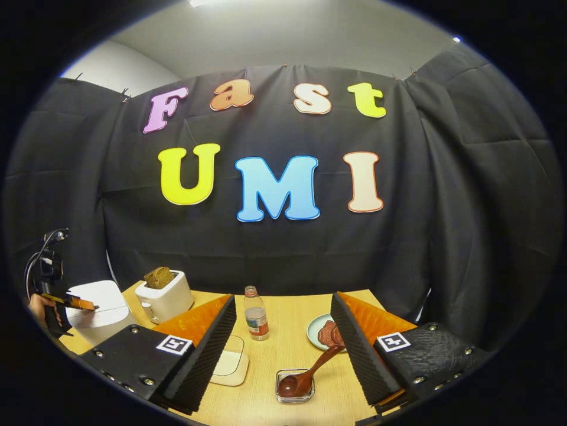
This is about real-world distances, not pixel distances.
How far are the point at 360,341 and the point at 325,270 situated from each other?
2.459 feet

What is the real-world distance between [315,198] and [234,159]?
390 millimetres

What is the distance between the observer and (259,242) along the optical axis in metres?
0.774

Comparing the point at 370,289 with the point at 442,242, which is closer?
the point at 442,242

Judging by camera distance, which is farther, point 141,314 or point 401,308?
point 401,308

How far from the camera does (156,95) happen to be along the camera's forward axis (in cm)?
72.1

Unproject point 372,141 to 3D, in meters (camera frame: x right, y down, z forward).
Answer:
(0.424, -0.388, 0.774)

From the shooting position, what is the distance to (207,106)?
74.8 centimetres

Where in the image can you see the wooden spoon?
(305, 378)

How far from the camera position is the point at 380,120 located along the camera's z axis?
2.538ft

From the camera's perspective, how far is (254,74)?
0.764m

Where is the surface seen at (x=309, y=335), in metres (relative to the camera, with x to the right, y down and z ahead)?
(0.077, 0.397, 0.438)

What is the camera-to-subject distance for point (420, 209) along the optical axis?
724 mm

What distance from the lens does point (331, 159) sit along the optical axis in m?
0.773

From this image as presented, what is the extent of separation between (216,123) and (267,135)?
25.9 centimetres

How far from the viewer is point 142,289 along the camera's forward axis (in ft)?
1.416

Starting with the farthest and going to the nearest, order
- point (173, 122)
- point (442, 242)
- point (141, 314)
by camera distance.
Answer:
1. point (173, 122)
2. point (442, 242)
3. point (141, 314)

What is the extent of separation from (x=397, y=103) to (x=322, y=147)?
24.26 inches
